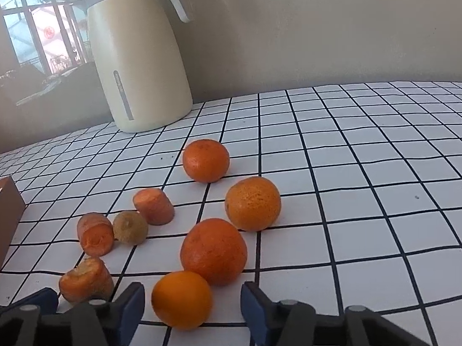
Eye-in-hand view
> If the photo is flipped horizontally, on which side of the bright orange at (213, 252) would the cream thermos jug appear: right or left?
Right
> Suppose a depth-based mist overlay is applied to the picture. Which of the bright orange at (213, 252) or the cream thermos jug would be hidden more by the mist?
The cream thermos jug
> If a card slides sideways across the lens and the bright orange at (213, 252) is still visible after the cream thermos jug is hidden, which side did the card come from, left or right?
Left
> If both were identical tools, which would look larger to this wrist camera, the cream thermos jug or the bright orange at (213, 252)?
The bright orange
> Reading the image line by line, starting at the top like a page of text, which of the cream thermos jug or the bright orange at (213, 252) comes later?
The bright orange
> For a loop over y counting down from height-1 in top-left-origin pixel coordinates, which is reached first, the cream thermos jug or the bright orange at (213, 252)?
The bright orange
